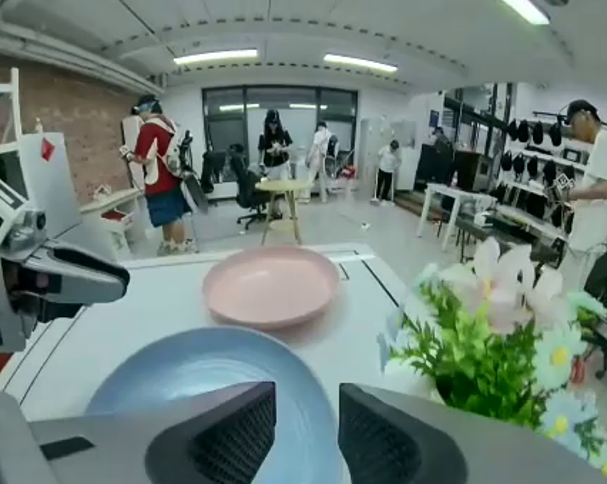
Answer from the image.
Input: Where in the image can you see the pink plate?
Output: (272,285)
